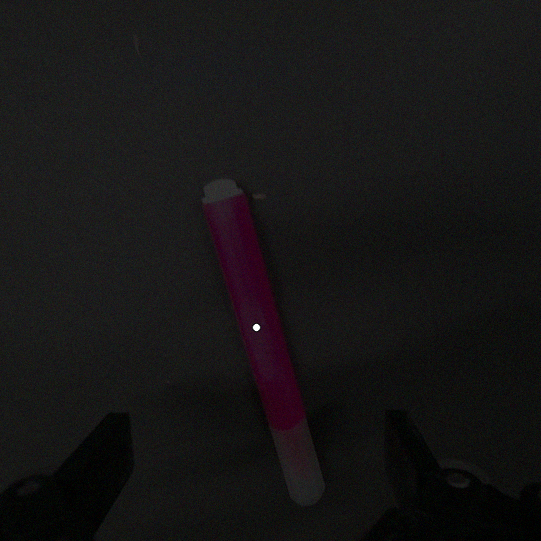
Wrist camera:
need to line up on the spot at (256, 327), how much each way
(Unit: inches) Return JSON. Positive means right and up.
{"right_in": -0.1, "up_in": 1.6}
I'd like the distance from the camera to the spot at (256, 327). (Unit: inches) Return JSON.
{"result_in": 6.7}
